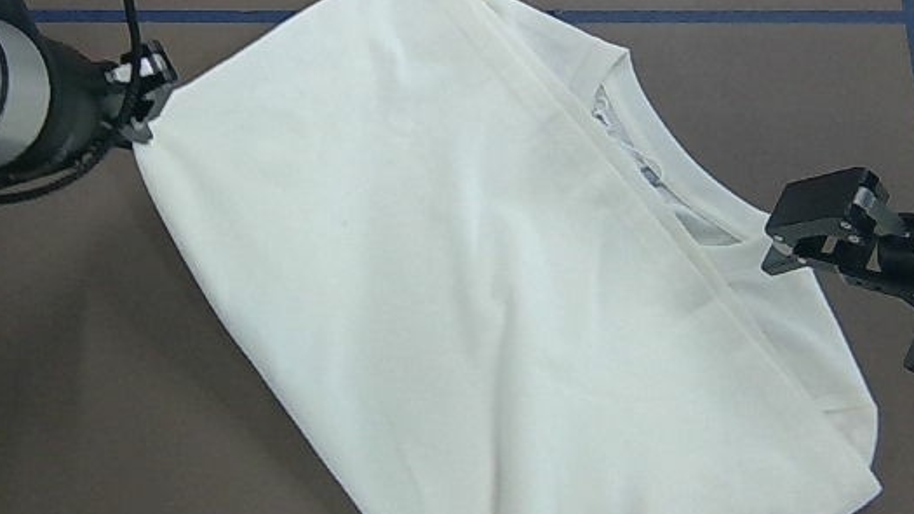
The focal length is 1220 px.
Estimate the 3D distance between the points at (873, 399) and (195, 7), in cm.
54.2
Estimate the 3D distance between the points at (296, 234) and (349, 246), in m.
0.037
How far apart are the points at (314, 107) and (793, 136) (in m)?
0.341
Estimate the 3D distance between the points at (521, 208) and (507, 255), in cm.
3.5
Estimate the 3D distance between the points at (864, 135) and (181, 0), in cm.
50.4
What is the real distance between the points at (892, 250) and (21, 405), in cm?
54.5
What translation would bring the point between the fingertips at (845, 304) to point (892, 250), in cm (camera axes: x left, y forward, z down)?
1.4, -9.7, -3.5
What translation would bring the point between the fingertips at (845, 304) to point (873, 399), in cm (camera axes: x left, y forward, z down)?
-7.4, 15.3, 8.0
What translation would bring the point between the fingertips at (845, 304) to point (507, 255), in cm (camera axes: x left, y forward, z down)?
16.1, 18.9, -1.1
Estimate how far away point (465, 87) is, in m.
0.865
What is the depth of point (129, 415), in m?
0.795
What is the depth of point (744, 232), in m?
0.840
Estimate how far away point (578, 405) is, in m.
0.791
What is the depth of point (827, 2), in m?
0.905
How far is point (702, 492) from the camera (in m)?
0.760
